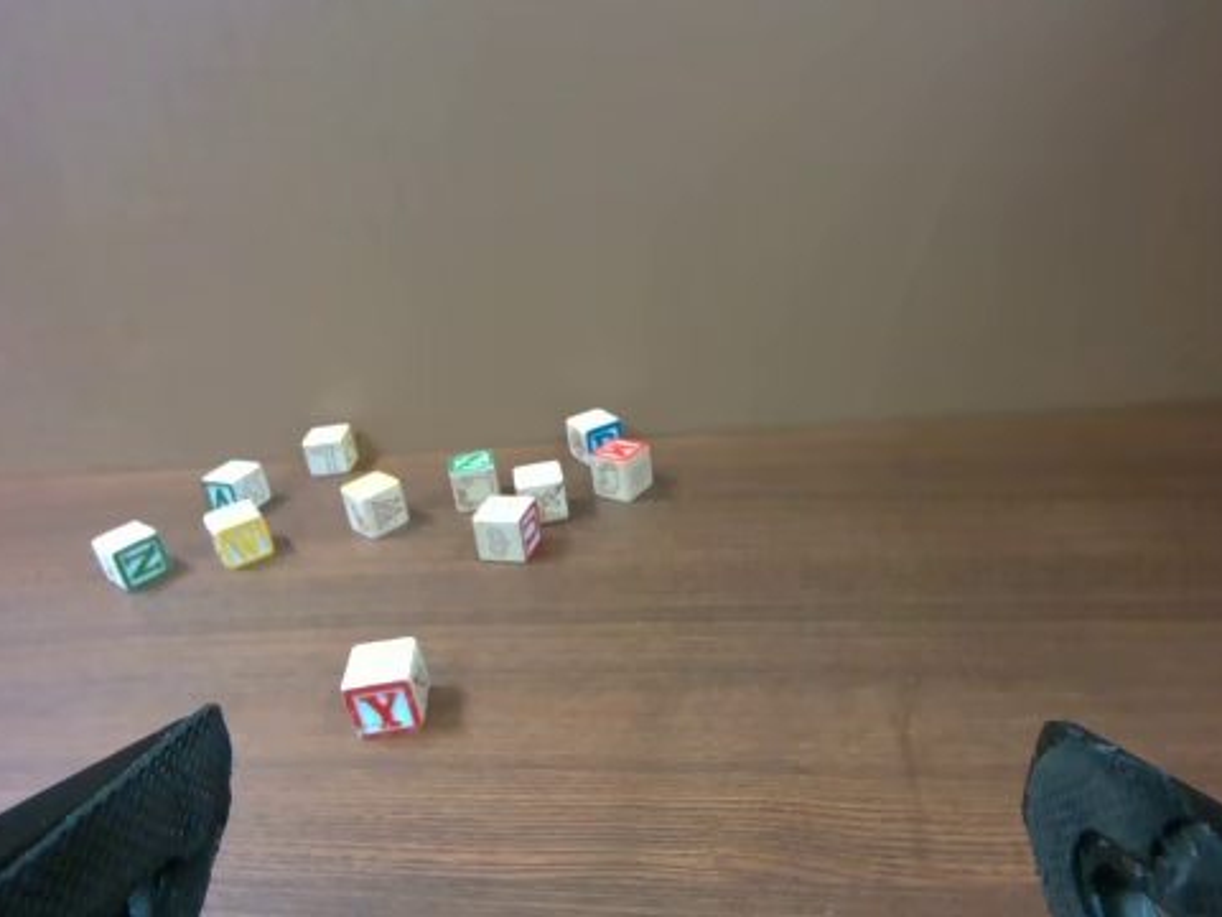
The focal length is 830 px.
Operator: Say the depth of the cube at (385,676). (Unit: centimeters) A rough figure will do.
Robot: 37 cm
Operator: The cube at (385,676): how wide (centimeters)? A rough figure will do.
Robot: 4 cm
